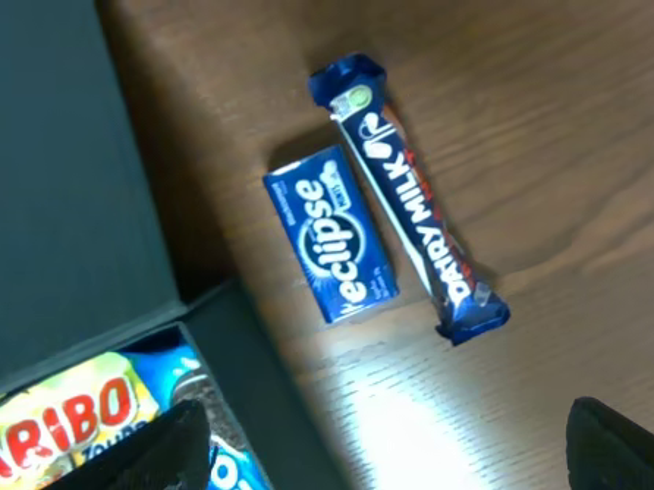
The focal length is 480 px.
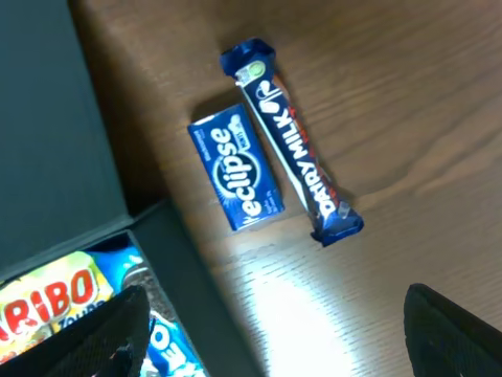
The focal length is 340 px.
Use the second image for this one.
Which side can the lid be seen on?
left
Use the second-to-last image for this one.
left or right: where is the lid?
left
